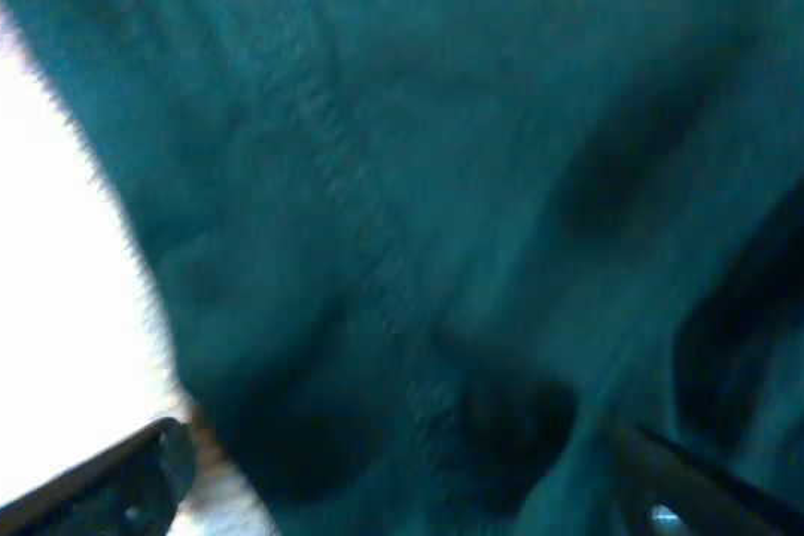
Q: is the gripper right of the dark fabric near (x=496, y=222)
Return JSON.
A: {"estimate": false}
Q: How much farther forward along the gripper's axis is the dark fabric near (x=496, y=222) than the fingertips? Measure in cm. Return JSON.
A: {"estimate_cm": 3.2}
